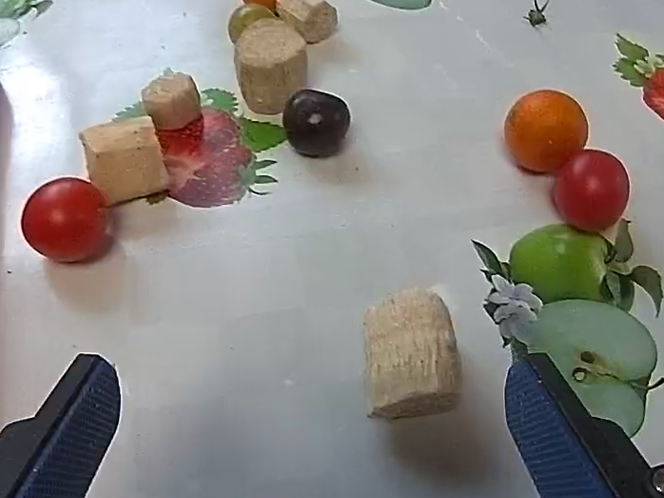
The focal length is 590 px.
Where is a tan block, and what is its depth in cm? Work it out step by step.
Position in the image: (126, 166)
Opposite edges: (114, 122), (133, 197)
Size in the image = √((133 − 114)² + (197 − 122)²) = 77 px
Physical size ≈ 3.0 cm
Depth = focal length × physical size ÷ size in the image = 590 × 3.0 ÷ 77 = 23.0 cm
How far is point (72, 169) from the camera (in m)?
0.244
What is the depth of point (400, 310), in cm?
17.4
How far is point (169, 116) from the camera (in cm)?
25.2
